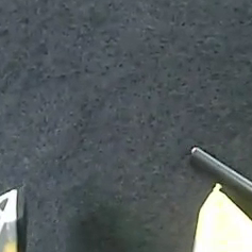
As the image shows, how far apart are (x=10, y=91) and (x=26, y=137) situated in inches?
0.58

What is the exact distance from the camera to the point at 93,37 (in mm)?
141

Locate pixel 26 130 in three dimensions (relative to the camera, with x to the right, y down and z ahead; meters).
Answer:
(-0.029, 0.001, 0.141)

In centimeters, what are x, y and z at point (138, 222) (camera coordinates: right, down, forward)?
(0.3, 2.7, 13.5)

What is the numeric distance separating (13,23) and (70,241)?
0.067 m

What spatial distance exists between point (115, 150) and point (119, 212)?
17mm

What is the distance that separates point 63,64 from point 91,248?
0.176 feet

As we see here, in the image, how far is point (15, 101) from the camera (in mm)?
142

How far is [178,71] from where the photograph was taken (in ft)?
0.453

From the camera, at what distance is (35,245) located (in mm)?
137

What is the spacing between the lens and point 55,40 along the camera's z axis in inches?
5.61

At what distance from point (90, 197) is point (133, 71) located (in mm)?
38

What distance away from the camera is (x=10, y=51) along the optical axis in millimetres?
144

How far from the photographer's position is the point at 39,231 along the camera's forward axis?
5.41 inches

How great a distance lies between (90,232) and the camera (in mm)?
136

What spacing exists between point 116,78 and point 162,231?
44mm

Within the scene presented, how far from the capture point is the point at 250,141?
135mm

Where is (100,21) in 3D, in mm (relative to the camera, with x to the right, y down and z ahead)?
(-7, -30, 142)
